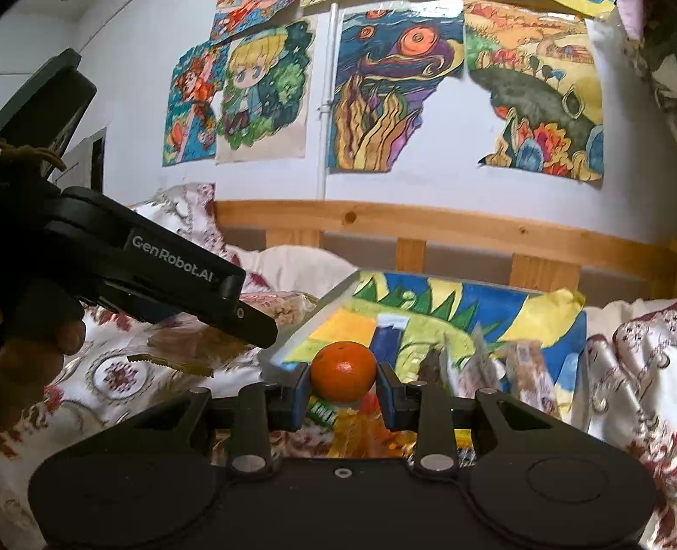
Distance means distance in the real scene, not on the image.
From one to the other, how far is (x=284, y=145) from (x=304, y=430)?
57.0 cm

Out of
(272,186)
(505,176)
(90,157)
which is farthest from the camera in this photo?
(90,157)

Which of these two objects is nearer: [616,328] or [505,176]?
[616,328]

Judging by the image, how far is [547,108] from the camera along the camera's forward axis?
1.386ft

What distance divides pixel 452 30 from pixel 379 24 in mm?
151

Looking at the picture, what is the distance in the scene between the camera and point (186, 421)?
0.07 m

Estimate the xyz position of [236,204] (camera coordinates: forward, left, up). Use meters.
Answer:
(0.647, 0.216, 0.152)

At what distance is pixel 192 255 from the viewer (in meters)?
0.11

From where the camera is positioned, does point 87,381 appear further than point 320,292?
No

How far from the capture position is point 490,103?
468 mm

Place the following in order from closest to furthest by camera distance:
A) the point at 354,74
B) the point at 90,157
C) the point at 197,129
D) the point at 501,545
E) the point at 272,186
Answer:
the point at 501,545 < the point at 354,74 < the point at 272,186 < the point at 197,129 < the point at 90,157

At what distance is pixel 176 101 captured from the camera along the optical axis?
773 millimetres

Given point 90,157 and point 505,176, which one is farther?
point 90,157

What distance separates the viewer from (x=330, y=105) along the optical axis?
0.59 metres

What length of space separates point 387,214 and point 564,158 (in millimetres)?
340

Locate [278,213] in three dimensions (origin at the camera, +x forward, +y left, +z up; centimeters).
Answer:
(60.6, 11.5, 11.8)

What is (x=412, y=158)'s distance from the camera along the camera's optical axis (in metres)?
0.55

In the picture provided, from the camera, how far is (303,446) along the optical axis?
0.26m

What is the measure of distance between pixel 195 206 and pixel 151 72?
71.3 centimetres

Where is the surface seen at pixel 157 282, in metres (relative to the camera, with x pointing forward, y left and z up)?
(0.106, 0.067, -0.002)

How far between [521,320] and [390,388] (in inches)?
14.33

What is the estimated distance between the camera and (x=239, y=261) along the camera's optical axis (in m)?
0.54

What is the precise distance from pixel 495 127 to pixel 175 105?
85.2 centimetres
